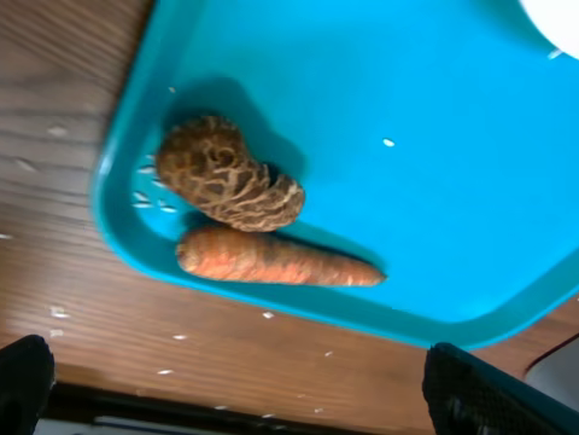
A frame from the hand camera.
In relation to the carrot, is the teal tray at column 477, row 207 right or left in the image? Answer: Right.
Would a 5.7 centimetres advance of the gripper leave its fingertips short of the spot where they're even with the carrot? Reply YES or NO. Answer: YES.
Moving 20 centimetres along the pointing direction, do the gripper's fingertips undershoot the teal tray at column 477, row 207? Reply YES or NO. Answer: NO.
